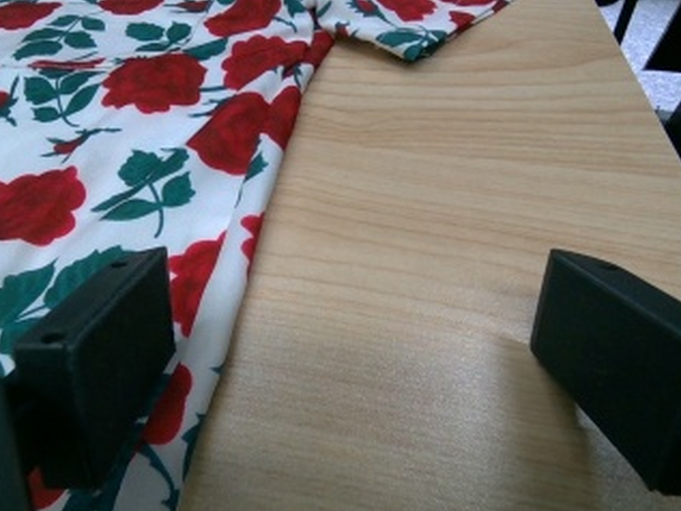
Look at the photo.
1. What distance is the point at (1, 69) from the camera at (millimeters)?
About 168 mm.
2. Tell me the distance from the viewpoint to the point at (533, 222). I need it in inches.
That's 5.2 in.
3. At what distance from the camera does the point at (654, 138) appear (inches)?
About 6.3 in.
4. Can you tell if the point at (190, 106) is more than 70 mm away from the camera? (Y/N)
Y.
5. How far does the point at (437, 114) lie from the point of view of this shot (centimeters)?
Estimated at 16.3 cm.
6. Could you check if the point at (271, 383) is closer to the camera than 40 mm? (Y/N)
N.
